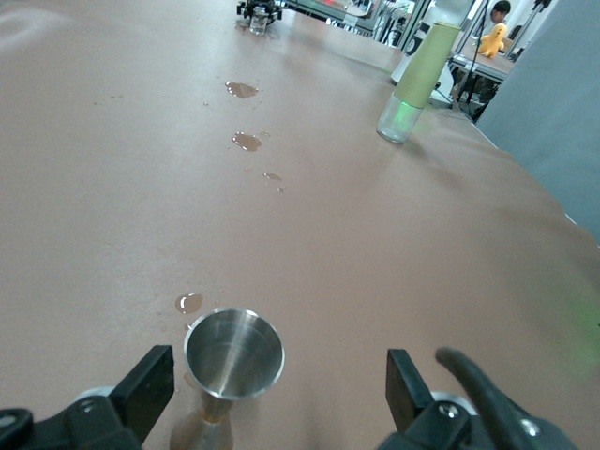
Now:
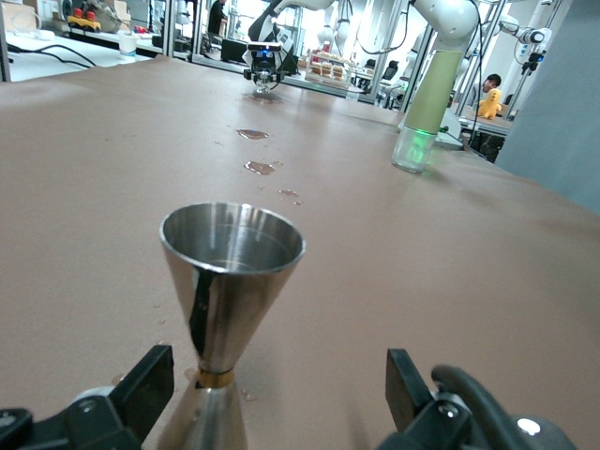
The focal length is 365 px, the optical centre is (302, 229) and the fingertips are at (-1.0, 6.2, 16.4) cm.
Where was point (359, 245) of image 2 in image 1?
[333, 241]
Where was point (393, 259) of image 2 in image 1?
[361, 257]
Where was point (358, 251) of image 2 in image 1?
[332, 249]
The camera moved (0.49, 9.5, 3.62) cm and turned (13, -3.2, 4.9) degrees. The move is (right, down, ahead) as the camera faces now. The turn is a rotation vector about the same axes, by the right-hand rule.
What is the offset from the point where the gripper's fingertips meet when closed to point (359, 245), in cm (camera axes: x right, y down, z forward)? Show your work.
Same point in image 1: (333, 241)
Lens distortion: small
Without the rotation = (333, 241) rotated by (-13, 3.2, -4.9) degrees = (360, 323)
Shift in y = 323 - 245 = 78 px
Pixels from centre = 323 - 229 = 94 px
Depth = (focal length × move down - pixels from centre × move ahead) / shift = (365 × 9.5 - 94 × 3.62) / 78 = (3467.5 - 340.28) / 78 = 3127.22 / 78 = 40.1 cm
Right of the camera = (x - centre x) × depth / focal length = (359 - 302) × 40.1 / 365 = 6.3 cm
Down from the camera = (y - centre y) × depth / focal length = (245 - 229) × 40.1 / 365 = 1.8 cm
Offset = (right, down, depth) - fingertips = (6.3, 1.8, 40.1) - (-1.0, 6.2, 16.4) = (7.3, -4.4, 23.7) cm
Between the fingers? no
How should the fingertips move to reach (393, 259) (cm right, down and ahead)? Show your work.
Same point in image 1: (361, 257)
Lens distortion: small
Without the rotation = (361, 257) rotated by (-13, 3.2, -4.9) degrees = (391, 338)
Shift in y = 338 - 259 = 79 px
Pixels from centre = 338 - 229 = 109 px
Depth = (focal length × move down - pixels from centre × move ahead) / shift = (365 × 9.5 - 109 × 3.62) / 79 = (3467.5 - 394.58) / 79 = 3072.92 / 79 = 38.9 cm
Right of the camera = (x - centre x) × depth / focal length = (393 - 302) × 38.9 / 365 = 9.7 cm
Down from the camera = (y - centre y) × depth / focal length = (259 - 229) × 38.9 / 365 = 3.2 cm
Offset = (right, down, depth) - fingertips = (9.7, 3.2, 38.9) - (-1.0, 6.2, 16.4) = (10.7, -3.0, 22.5) cm
Between the fingers? no
